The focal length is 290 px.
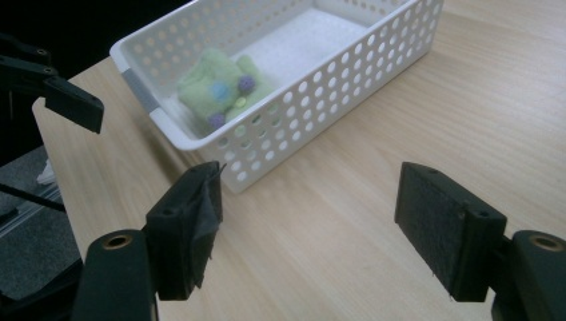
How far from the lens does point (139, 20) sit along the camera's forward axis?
1.02 meters

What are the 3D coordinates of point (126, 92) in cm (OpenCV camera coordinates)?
(-21.5, -9.3, 39.8)

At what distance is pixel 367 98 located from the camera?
11.72 inches

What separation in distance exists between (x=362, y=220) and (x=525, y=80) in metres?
0.21

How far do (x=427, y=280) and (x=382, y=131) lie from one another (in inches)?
5.20

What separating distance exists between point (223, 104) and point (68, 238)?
115.3cm

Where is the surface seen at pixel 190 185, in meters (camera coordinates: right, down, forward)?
(-0.025, 0.007, 0.079)

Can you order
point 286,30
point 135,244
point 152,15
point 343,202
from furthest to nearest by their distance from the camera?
1. point 152,15
2. point 286,30
3. point 343,202
4. point 135,244

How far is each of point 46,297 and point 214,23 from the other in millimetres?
432

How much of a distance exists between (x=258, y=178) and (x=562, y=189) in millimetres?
229

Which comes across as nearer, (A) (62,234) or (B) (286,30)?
(B) (286,30)

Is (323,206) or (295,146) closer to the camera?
(323,206)

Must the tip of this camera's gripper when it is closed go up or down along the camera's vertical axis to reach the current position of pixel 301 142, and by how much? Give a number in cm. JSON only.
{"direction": "up", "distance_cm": 2.3}

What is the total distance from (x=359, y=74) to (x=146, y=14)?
1.04 meters

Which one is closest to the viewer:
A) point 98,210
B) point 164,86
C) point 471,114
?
point 471,114

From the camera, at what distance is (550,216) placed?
0.20 metres

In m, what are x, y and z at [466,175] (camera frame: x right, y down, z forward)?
(0.145, 0.012, 0.227)

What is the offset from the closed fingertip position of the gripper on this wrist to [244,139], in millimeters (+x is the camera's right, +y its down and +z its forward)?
(-37, -22, 106)

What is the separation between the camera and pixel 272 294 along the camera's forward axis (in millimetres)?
206

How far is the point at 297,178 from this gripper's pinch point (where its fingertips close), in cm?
14.8

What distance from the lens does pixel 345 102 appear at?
10.73 inches

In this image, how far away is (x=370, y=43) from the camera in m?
0.24

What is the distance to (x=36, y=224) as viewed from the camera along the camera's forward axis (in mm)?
1156

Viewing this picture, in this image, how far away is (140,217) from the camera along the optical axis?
271mm

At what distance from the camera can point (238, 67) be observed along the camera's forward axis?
0.29m

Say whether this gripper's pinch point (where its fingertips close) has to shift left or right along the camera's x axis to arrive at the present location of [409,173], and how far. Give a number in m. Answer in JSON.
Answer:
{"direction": "right", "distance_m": 0.031}

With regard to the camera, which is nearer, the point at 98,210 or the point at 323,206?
the point at 323,206
